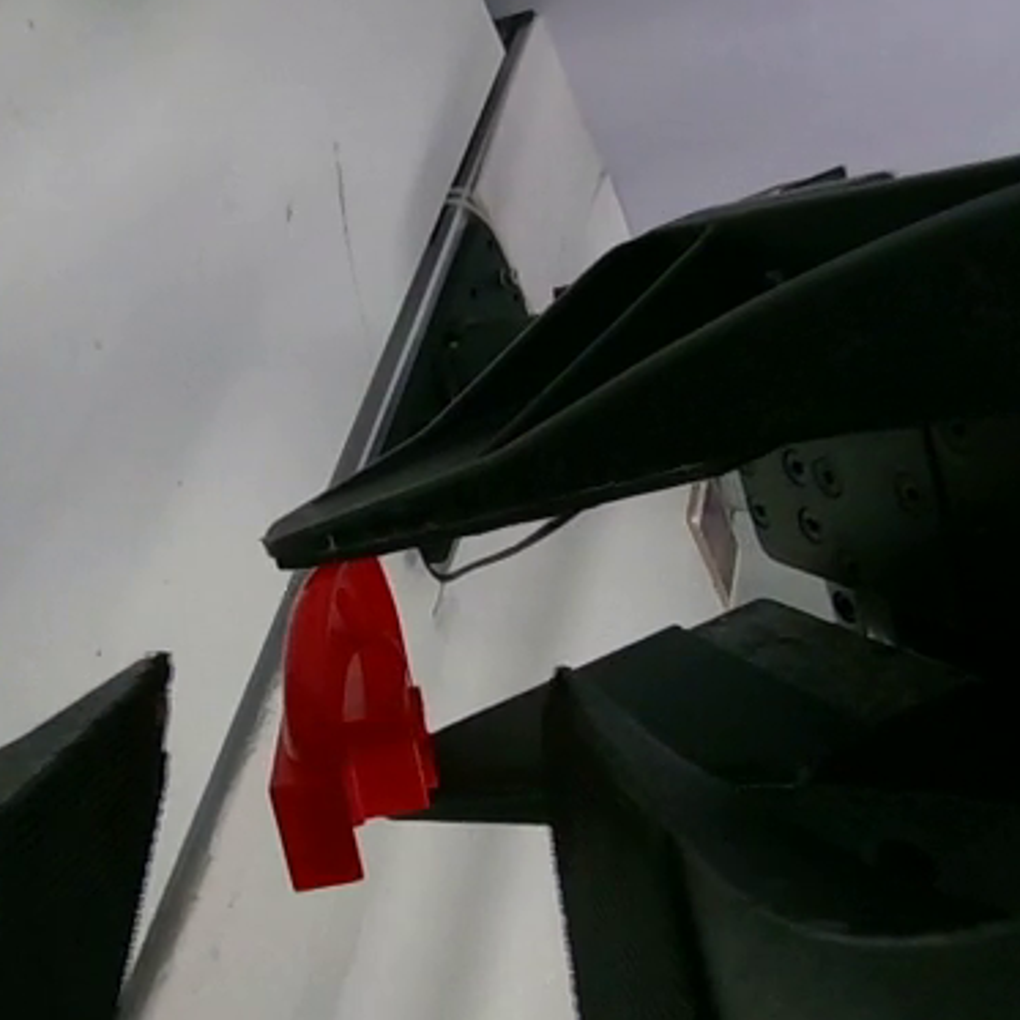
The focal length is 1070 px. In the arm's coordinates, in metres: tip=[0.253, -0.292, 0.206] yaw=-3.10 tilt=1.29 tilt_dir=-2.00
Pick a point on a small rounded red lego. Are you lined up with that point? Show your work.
Small rounded red lego: pixel (356, 745)
Where the gripper would land if it went straight down: (350, 680)
Gap right in the picture: about -0.001 m
Gap up in the picture: about -0.009 m
Picture right, in the arm's axes = (cos(yaw), sin(yaw)) = (cos(-3.10), sin(-3.10)) = (-0.999, -0.042)
Picture up, in the arm's axes = (-sin(yaw), cos(yaw)) = (0.042, -0.999)
Move = gap right * picture right + gap up * picture up = -0.001 * (-0.999, -0.042) + (-0.009) * (0.042, -0.999) = (0.001, 0.009) m
Goal = tip + move = (0.253, -0.292) + (0.001, 0.009) = (0.254, -0.283) m
Distance to move = sqrt(0.001^2 + 0.009^2) = 0.009 m
Lined up (within 0.02 m)? 0.009 < 0.02, so yes
